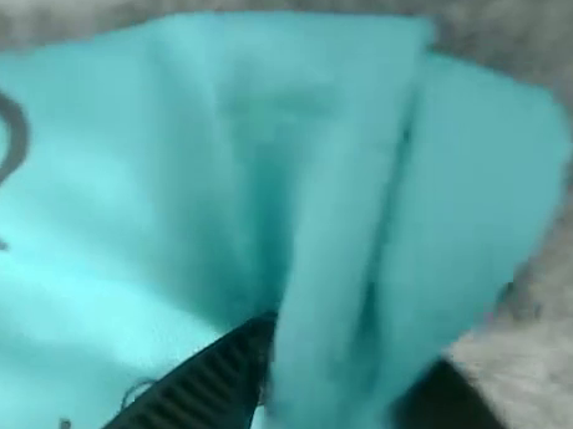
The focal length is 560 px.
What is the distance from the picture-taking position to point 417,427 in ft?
0.305

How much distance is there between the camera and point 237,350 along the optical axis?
0.117 metres

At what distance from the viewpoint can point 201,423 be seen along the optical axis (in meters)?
0.096

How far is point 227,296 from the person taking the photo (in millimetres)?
129
